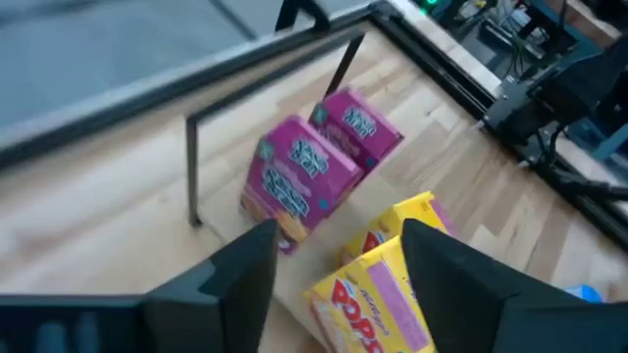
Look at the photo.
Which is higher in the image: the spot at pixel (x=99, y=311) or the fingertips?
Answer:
The fingertips
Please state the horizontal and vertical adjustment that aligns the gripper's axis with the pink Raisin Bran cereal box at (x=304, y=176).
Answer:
1.9 centimeters to the left, 2.3 centimeters down
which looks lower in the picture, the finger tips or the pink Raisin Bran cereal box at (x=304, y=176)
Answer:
The finger tips
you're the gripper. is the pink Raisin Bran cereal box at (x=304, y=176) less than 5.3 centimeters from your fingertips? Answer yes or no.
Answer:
No
